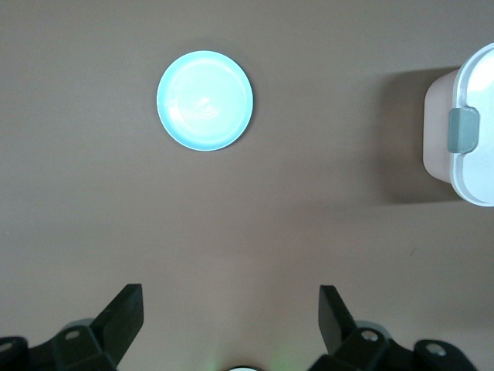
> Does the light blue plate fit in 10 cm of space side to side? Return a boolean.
false
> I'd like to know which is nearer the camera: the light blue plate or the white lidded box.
the white lidded box
